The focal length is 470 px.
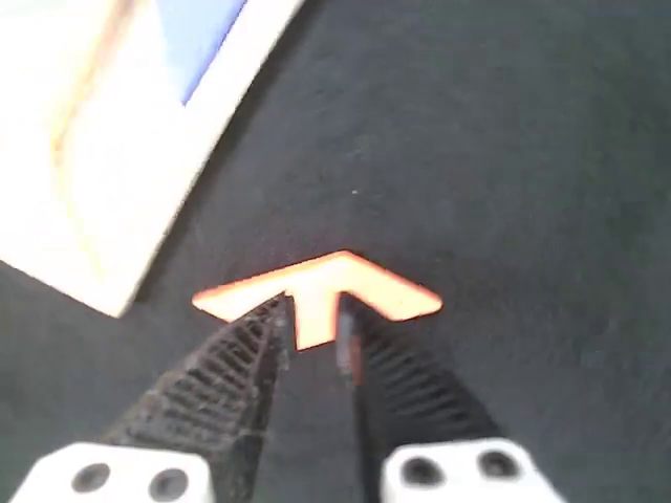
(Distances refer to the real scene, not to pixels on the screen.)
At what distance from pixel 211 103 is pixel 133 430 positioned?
0.09m

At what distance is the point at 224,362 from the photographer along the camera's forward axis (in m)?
0.10

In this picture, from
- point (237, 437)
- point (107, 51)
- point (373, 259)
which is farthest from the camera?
point (373, 259)

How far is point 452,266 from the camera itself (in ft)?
0.52

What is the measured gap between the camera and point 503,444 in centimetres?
7.9

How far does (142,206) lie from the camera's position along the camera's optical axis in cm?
14.4

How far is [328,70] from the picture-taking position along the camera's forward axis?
0.14 m

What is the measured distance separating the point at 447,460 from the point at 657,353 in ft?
0.45

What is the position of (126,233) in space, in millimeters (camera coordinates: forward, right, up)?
(146, -62, 3)

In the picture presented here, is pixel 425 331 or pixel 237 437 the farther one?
pixel 425 331

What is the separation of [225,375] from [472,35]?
116 millimetres

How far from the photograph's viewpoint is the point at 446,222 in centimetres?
15.3

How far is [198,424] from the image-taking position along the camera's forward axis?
0.09 meters

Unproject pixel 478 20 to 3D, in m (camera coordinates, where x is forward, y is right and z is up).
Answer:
(0.138, 0.043, 0.065)

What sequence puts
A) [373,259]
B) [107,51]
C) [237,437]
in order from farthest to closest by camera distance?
[373,259] → [107,51] → [237,437]

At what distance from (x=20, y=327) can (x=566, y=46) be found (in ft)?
0.62

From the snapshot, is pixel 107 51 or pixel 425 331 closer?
pixel 107 51

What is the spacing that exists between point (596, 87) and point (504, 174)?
0.04 m

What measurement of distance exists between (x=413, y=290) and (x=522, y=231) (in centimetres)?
4.0

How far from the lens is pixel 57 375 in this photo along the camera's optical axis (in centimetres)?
15.7

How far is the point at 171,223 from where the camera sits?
0.482 feet

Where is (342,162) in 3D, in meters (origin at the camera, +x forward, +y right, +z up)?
(0.146, 0.004, 0.025)

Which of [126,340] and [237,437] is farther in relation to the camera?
[126,340]
